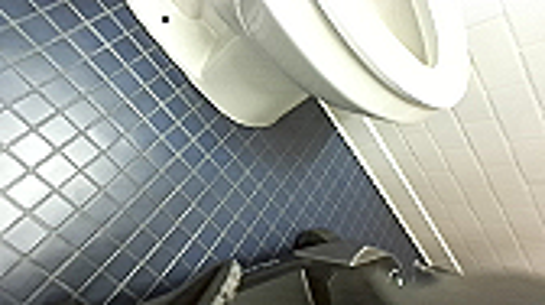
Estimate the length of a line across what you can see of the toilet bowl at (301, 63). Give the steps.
Physical size: about 57.3 cm
Endpoints: (176, 63), (465, 63)
Apparent size = 465 - 176 = 289 px
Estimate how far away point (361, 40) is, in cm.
35.2
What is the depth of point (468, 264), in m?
1.065
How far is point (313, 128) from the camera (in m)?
0.916
